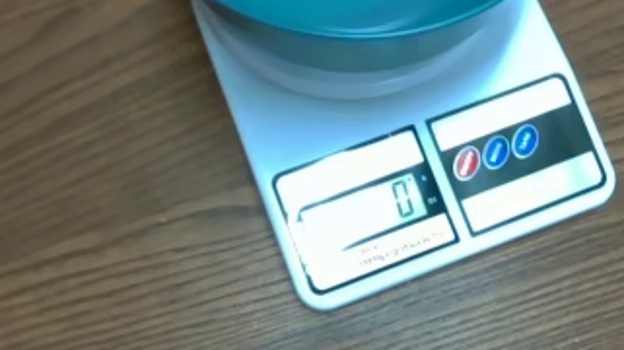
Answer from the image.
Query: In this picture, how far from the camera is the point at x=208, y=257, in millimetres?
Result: 291 millimeters
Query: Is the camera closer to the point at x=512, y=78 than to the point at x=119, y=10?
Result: Yes
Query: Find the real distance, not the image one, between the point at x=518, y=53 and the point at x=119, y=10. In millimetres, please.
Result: 198 millimeters
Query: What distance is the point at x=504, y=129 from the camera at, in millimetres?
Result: 280 millimeters
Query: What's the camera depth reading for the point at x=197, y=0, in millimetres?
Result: 291 millimeters
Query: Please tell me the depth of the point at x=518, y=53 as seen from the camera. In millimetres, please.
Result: 288 millimeters
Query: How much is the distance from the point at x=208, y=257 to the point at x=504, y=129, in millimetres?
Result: 146 millimeters
